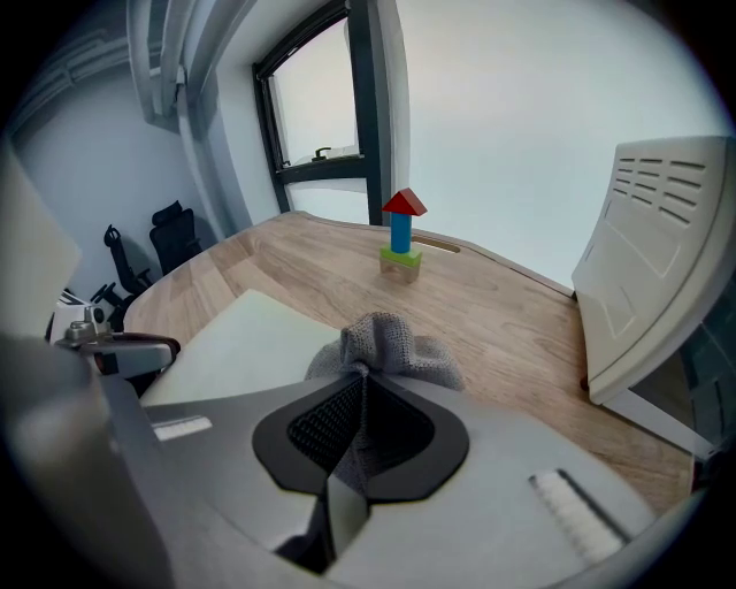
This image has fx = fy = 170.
estimated depth of the point at (223, 354): 12.3 centimeters
the point at (390, 391) depth value: 8.2 centimeters
the point at (400, 323)/the point at (271, 155) farther from lens: the point at (271, 155)
the point at (455, 140) distance from viewpoint: 45.5 centimeters
the point at (424, 235) distance to camera: 40.4 centimeters
distance from the point at (332, 209) to the point at (400, 323): 103.3 centimeters
the point at (332, 209) camera depth: 98.5 centimeters
